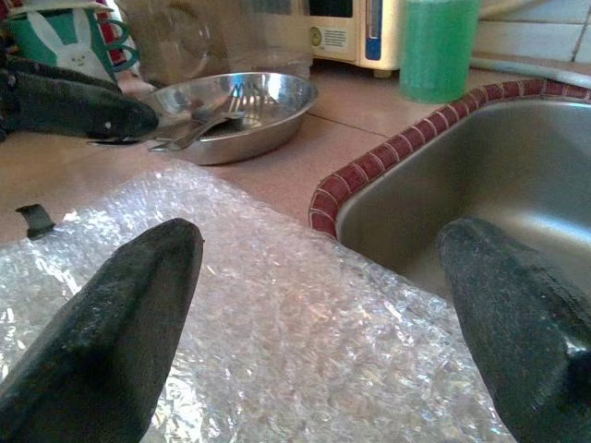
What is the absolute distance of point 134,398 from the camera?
0.063 m

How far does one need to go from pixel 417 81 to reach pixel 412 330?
11.14 inches

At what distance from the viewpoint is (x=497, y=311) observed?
7.4cm

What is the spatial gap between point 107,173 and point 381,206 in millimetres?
216

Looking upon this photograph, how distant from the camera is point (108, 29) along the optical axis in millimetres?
429

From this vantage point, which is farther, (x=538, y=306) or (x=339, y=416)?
(x=339, y=416)

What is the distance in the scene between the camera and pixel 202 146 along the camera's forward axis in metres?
0.262

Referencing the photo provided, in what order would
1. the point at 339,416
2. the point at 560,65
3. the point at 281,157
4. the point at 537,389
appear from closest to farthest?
the point at 537,389 → the point at 339,416 → the point at 281,157 → the point at 560,65

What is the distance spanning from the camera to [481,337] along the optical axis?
3.13 inches

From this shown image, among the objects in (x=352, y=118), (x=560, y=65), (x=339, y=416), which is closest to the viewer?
(x=339, y=416)

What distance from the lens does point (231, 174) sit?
26.3 centimetres

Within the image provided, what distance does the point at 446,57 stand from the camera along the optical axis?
0.323 meters

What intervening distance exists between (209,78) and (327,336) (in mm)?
317

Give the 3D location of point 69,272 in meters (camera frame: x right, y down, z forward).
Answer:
(-0.107, 0.027, 0.174)

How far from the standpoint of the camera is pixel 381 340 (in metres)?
0.121

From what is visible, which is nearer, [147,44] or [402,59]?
[402,59]

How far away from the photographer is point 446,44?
31.7 centimetres

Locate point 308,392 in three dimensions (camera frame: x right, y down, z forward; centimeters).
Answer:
(0.4, 5.3, 11.0)

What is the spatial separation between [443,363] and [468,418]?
0.017 meters

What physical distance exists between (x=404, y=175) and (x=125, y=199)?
20.5 centimetres

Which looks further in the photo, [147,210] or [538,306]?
[147,210]

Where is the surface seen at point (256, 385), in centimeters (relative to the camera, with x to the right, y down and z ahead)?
(-1.2, 5.2, 11.4)

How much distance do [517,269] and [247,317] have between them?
3.65 inches
